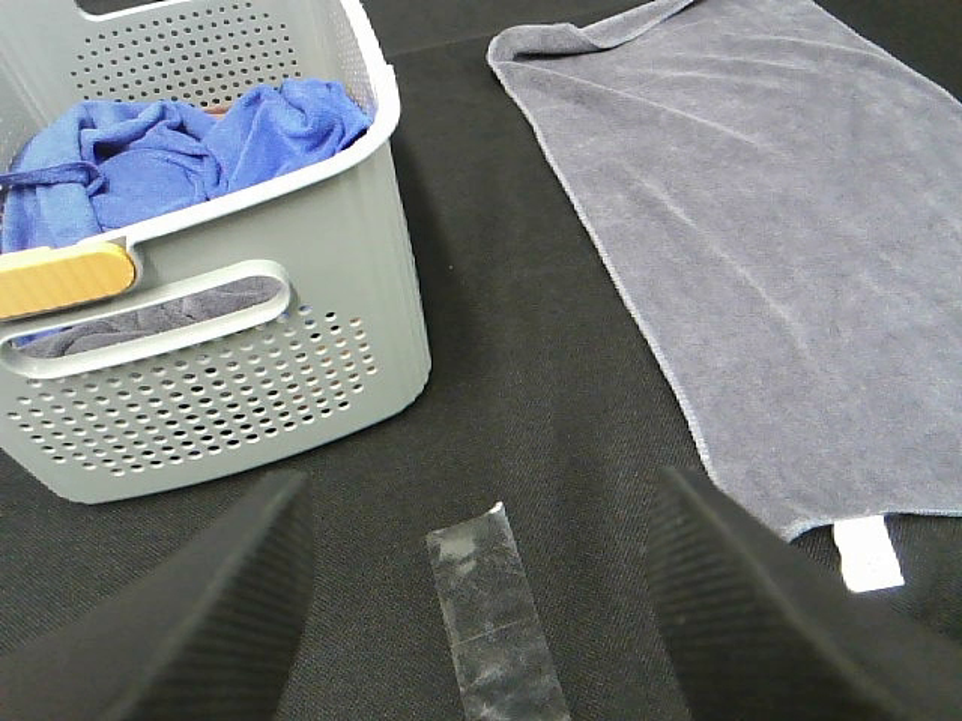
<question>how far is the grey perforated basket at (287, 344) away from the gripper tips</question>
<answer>Approximately 256 mm.</answer>
